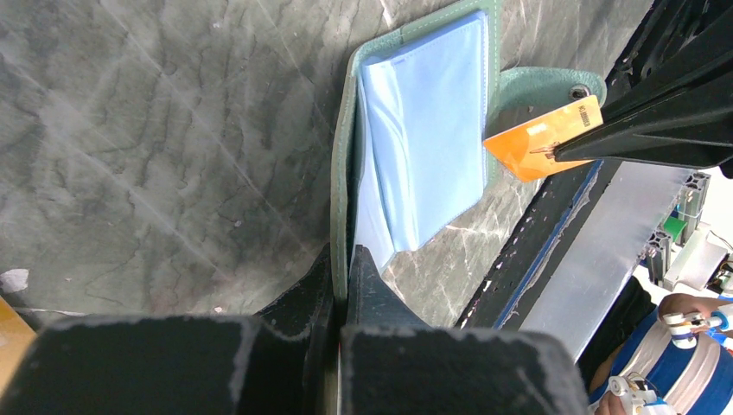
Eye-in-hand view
To group a napkin with the orange-gold rectangular plastic card at (523, 146), which side of the photo, left or right, should it be placed on?
[A] left
[B] right
=> B
If the robot shifts sideways to the camera's left, does it go toward or away from the orange-gold rectangular plastic card at (523, 146)?
[A] toward
[B] away from
=> B
